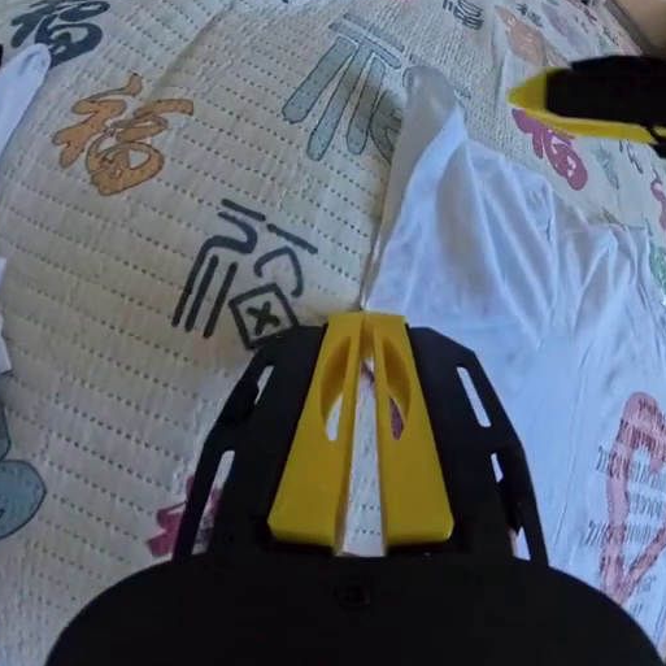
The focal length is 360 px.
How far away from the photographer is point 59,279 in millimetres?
149

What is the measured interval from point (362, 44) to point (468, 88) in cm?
11.7

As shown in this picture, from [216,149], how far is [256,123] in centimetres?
3.3

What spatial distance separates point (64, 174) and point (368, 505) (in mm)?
244

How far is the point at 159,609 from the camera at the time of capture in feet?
0.149

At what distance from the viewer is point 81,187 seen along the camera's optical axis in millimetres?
157

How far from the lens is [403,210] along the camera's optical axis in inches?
9.10

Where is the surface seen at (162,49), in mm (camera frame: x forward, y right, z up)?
(179, -116, 181)

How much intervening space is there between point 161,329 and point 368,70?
24.6 centimetres

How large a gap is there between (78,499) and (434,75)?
404 mm

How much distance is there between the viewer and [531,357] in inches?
10.04

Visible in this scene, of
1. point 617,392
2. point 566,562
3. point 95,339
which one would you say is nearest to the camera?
point 95,339

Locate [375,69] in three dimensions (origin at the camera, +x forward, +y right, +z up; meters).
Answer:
(0.247, 0.032, 0.214)

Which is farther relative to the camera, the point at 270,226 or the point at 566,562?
the point at 566,562

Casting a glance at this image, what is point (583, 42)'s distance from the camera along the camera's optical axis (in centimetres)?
52.8

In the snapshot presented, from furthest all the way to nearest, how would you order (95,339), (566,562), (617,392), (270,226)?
(617,392) > (566,562) > (270,226) > (95,339)

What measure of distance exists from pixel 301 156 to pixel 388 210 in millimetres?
66

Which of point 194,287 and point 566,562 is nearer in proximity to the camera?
point 194,287

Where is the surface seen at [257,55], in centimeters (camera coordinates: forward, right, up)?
(20.6, -5.6, 19.1)

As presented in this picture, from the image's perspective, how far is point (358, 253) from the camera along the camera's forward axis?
0.211m

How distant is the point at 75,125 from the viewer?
0.156 metres

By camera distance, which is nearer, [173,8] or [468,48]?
[173,8]

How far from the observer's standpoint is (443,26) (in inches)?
11.89
